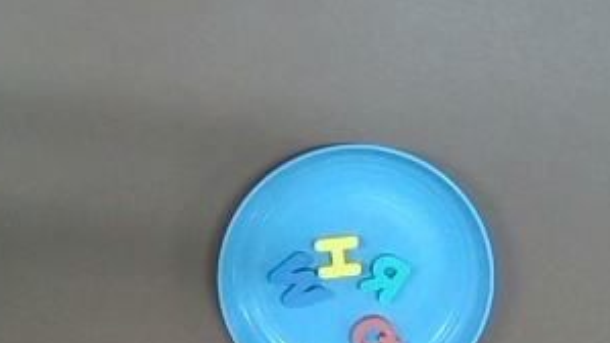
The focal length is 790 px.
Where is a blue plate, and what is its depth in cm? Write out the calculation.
Position in the image: (356, 264)
Edge pixels: (219, 277), (492, 277)
Span in pixels = 492 − 219 = 273 px
Actual span ≈ 19.5 cm
Distance = focal length × actual span ÷ span in pixels = 790 × 19.5 ÷ 273 = 56.4 cm
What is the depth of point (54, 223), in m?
0.574
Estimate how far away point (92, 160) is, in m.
0.566
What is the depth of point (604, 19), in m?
0.555
